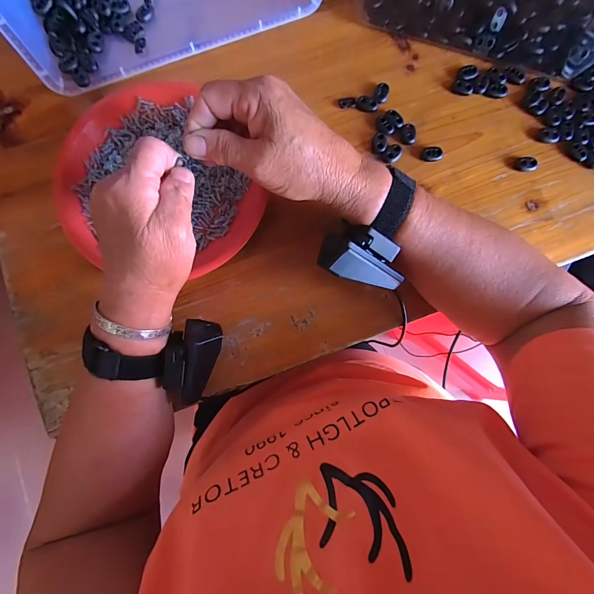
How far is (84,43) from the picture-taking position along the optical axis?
33.5 cm

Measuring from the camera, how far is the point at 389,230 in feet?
0.81

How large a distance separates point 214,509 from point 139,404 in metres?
0.10

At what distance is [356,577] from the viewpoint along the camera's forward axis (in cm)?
16.4

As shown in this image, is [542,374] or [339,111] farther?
[339,111]

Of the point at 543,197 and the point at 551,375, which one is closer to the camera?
the point at 551,375

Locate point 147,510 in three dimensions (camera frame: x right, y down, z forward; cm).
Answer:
(-13.5, 19.3, 29.3)

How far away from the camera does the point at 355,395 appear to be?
0.884 ft

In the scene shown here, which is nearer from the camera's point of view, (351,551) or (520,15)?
(351,551)

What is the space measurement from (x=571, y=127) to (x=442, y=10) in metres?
0.18

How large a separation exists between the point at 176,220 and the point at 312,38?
288mm

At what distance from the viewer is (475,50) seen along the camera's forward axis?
0.35 meters

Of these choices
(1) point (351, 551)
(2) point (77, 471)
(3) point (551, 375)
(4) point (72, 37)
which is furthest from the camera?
(4) point (72, 37)

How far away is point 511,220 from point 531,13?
0.21 m

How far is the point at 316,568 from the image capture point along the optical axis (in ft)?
0.57

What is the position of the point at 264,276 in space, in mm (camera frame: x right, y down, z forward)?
(-32, -20, 325)

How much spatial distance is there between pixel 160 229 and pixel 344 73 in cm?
28.3

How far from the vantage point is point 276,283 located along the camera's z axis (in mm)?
324

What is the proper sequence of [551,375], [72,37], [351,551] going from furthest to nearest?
[72,37] → [551,375] → [351,551]

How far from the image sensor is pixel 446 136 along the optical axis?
1.127ft

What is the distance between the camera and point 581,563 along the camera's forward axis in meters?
0.13

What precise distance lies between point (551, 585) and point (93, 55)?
52.8 cm

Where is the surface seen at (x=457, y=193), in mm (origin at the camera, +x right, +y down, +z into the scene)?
(168, -109, 340)
